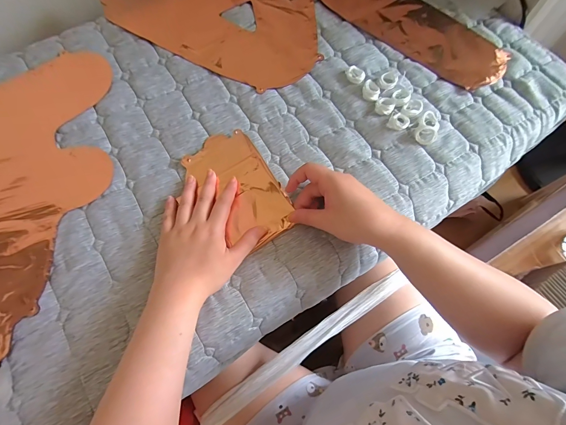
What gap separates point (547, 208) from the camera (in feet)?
2.544

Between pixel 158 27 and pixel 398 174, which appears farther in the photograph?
pixel 158 27

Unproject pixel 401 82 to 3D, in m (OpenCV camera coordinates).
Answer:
(0.184, -0.201, 0.464)

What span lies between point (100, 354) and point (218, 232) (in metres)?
0.190

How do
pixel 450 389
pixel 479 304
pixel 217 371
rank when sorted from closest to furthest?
pixel 450 389, pixel 479 304, pixel 217 371

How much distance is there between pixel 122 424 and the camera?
0.263 m

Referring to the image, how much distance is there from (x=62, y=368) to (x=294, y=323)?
784 millimetres

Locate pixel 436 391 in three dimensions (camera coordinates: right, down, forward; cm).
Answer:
(13.2, 15.4, 24.6)

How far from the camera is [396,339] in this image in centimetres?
51.8

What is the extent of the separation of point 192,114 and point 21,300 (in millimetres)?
328

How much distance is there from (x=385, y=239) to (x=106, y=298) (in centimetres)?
33.6

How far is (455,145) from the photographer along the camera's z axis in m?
0.430

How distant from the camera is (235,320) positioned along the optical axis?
0.351 m

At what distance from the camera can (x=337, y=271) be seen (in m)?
0.392

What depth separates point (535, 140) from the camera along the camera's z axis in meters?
0.468

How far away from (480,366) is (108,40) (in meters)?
0.690

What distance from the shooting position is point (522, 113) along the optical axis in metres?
0.449

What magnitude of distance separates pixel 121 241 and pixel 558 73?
700mm

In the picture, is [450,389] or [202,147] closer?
[450,389]

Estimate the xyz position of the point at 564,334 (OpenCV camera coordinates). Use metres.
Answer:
(0.260, 0.113, 0.264)

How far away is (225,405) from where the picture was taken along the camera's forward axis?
486 millimetres

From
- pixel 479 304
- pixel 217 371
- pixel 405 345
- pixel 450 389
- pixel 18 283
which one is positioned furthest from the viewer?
pixel 405 345

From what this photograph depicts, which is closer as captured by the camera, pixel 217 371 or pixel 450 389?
pixel 450 389
